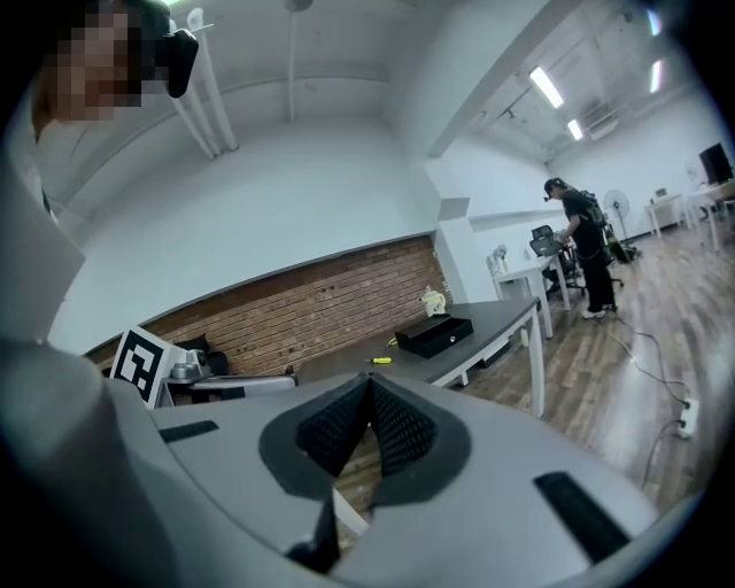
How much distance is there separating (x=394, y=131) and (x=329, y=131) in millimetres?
746

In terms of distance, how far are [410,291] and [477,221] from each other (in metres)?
1.302

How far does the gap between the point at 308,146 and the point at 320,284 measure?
1.321 metres

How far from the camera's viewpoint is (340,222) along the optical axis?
1299 millimetres

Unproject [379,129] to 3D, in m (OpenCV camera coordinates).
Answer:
(0.131, -1.826, 1.574)

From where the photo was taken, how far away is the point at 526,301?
66.3 centimetres

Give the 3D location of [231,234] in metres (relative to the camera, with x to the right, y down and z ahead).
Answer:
(-1.027, -0.404, 1.079)

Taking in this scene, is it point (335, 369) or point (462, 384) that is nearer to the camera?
point (335, 369)

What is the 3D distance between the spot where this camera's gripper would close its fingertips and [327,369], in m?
0.801

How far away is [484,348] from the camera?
0.515 m

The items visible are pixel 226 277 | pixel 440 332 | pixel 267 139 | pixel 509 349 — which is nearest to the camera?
pixel 440 332

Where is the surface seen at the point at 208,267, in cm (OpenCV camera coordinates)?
(-117.2, -15.8, 100.6)

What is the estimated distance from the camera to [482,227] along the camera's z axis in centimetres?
189.8

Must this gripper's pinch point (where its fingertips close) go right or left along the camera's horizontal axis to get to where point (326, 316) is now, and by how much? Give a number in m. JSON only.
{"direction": "left", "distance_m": 0.309}

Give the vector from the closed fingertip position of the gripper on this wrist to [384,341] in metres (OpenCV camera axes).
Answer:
(0.099, 0.251, 0.858)

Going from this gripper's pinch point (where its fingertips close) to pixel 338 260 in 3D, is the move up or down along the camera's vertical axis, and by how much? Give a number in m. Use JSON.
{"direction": "up", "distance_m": 0.283}

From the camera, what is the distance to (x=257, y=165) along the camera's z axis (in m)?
1.185

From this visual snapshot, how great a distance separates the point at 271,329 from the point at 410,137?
7.239 ft

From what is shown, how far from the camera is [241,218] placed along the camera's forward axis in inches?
43.76

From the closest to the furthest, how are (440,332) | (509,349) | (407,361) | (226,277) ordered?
(407,361), (440,332), (226,277), (509,349)

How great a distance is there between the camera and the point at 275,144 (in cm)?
124.4

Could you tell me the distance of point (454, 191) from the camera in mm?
1379

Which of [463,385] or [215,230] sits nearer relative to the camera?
[215,230]

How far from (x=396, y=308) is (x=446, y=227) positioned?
2.854 feet

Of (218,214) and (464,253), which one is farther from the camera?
(464,253)

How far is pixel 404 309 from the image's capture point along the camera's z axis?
1.461 m

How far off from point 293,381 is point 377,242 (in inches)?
50.69
